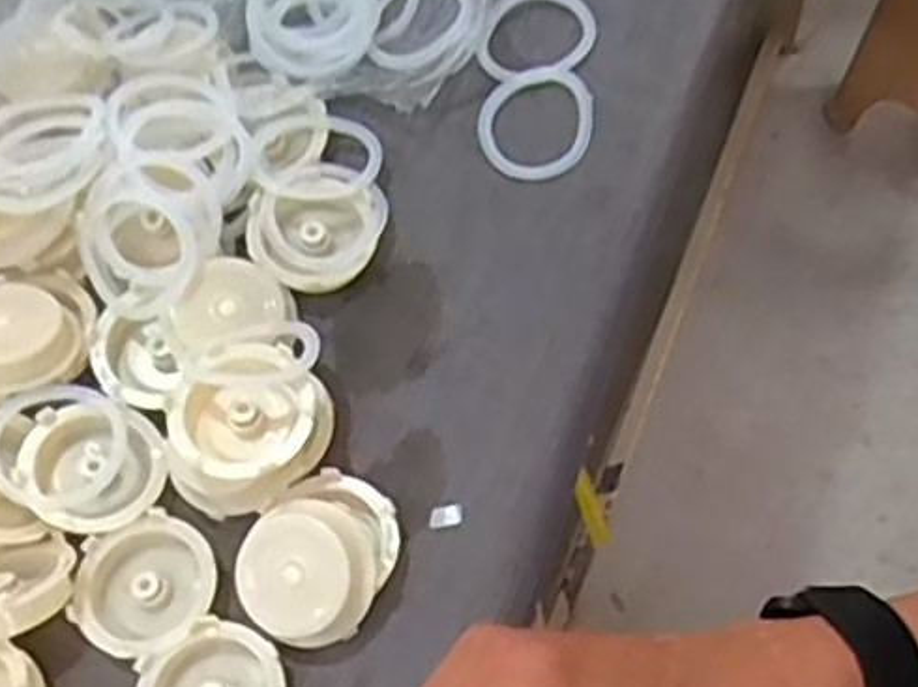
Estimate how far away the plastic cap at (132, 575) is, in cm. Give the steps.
Endpoints: (150, 510), (150, 655)
Physical span ≈ 6.1 cm
Span in the image = 655 - 510 = 145 px
Focal length ≈ 1080 px
Depth = focal length · physical span / span in the image = 1080 · 6.1 / 145 = 45.4 cm
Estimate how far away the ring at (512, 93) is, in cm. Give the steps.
Endpoints: (477, 125), (594, 125)
Physical span ≈ 5.7 cm
Span in the image = 594 - 477 = 117 px
Depth = focal length · physical span / span in the image = 1080 · 5.7 / 117 = 52.6 cm
